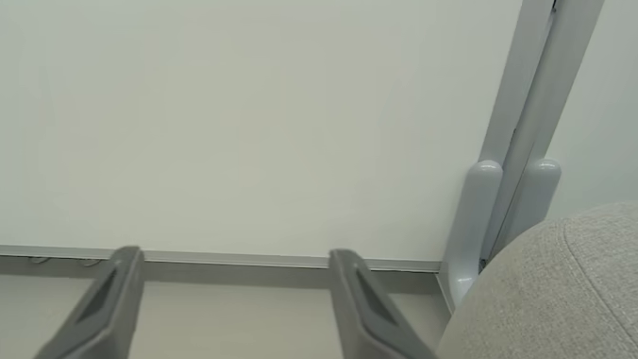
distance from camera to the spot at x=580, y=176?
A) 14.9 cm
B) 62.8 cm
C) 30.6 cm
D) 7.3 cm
B

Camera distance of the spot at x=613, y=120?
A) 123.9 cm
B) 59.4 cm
B

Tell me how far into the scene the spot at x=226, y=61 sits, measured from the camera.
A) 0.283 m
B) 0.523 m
B

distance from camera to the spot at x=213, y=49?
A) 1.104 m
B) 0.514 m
B

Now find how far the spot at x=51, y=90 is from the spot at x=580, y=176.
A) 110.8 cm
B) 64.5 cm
B

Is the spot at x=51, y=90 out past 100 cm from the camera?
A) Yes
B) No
B

